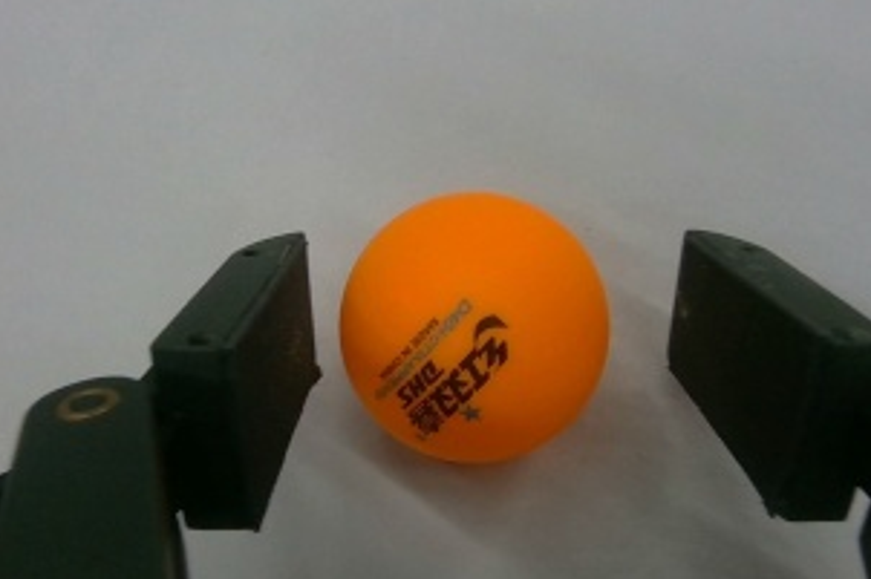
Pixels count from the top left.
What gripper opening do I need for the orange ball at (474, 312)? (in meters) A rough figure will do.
Just about 0.04 m.
